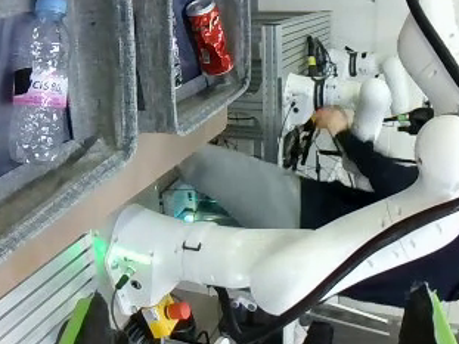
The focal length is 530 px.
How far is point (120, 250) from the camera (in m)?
0.957
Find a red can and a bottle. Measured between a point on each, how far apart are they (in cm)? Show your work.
Red can: at (216, 62), depth ≈ 89.0 cm
Bottle: at (39, 99), depth ≈ 49.7 cm
Difference in the image plane ≈ 19.7 cm
Depth difference = 89.0 - 49.7 = 39.3 cm
Distance = √(difference in the image plane² + depth difference²) = √(19.7² + 39.3²) = 44.0 cm
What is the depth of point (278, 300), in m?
0.861
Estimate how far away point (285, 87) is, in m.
1.964
